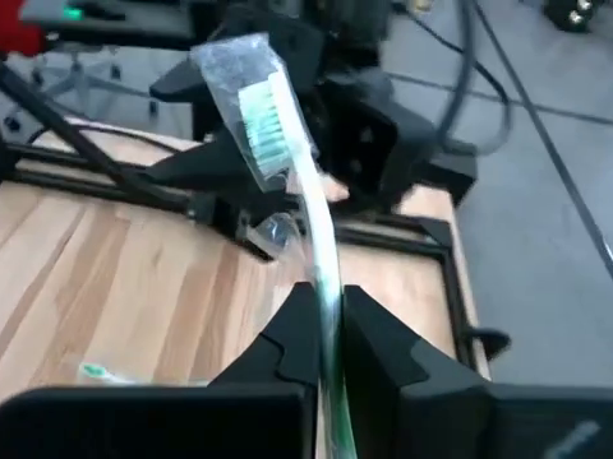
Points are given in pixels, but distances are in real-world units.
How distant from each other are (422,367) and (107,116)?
2.357 meters

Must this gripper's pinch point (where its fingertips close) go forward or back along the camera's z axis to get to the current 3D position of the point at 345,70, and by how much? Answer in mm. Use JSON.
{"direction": "forward", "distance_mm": 154}

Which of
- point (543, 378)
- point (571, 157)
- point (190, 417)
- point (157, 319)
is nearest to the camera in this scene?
point (190, 417)

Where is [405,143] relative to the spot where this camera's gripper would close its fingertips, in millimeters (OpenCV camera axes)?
(46, -65, 113)

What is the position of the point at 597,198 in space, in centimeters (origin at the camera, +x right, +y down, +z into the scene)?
(172.8, -18.6, 253.1)

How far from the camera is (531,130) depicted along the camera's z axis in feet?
9.498

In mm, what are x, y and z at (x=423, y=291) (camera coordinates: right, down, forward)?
(184, 98, 666)

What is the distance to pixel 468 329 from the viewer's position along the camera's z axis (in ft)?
1.988

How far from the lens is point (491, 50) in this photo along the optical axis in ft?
11.985

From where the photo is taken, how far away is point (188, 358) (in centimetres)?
51.7

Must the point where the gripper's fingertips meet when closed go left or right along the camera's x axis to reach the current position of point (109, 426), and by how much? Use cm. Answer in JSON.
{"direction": "left", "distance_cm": 2.3}

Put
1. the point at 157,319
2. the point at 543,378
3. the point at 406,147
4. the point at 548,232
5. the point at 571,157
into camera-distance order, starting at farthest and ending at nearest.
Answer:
the point at 571,157 → the point at 548,232 → the point at 543,378 → the point at 157,319 → the point at 406,147

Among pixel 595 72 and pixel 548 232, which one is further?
pixel 595 72

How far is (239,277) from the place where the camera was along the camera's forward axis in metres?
0.611

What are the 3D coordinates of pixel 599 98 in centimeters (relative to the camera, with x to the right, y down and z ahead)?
(235.1, -105.2, 341.6)

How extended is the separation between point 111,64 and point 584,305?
2749 millimetres

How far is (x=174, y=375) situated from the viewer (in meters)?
0.501

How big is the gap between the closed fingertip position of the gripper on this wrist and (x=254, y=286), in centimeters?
50.8

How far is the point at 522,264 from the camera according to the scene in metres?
2.054

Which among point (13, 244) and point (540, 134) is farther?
point (540, 134)

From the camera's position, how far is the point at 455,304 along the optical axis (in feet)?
2.126

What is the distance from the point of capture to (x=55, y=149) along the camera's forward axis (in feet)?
2.211

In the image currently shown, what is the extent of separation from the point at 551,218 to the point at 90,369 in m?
2.448

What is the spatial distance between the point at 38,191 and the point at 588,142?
3.360m

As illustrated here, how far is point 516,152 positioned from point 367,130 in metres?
2.806

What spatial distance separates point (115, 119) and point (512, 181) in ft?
7.346

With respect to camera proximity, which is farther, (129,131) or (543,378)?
(543,378)
